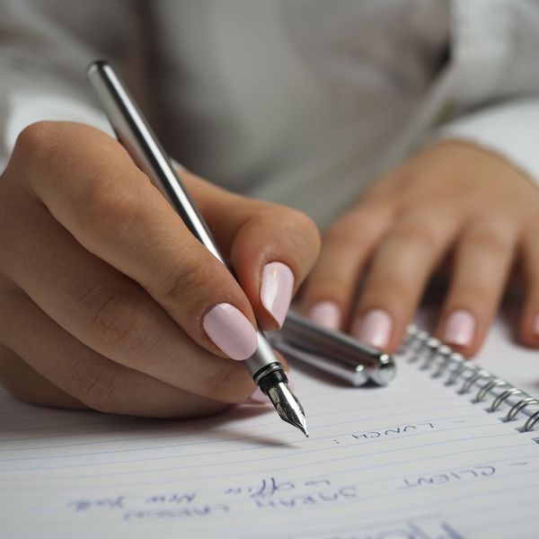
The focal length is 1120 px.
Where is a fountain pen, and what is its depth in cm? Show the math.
Position in the image: (189, 214)
Edge pixels: (97, 60), (307, 435)
Span in pixels = sqrt((307 - 97)^2 + (435 - 60)^2) = 430 px
True span ≈ 12.0 cm
Depth = focal length * true span / span in pixels = 1120 * 12.0 / 430 = 31.3 cm
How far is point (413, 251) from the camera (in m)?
0.412
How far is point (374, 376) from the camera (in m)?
0.327
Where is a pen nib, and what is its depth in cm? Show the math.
Position in the image: (287, 406)
Edge pixels: (274, 385), (308, 437)
Span in pixels = sqrt((308 - 274)^2 + (437 - 385)^2) = 62 px
True span ≈ 1.6 cm
Depth = focal length * true span / span in pixels = 1120 * 1.6 / 62 = 28.9 cm
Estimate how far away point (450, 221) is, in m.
0.433
